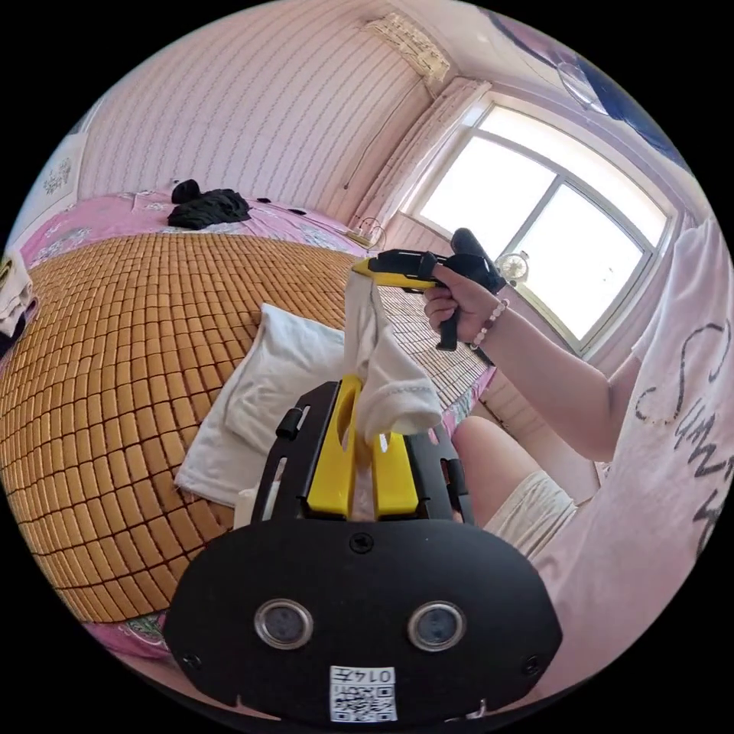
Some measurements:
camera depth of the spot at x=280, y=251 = 24.1in.
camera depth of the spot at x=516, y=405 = 62.2in.
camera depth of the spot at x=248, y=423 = 8.6in.
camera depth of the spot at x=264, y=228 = 28.1in.
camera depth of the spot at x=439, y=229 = 67.3in.
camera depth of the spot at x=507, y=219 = 53.0in.
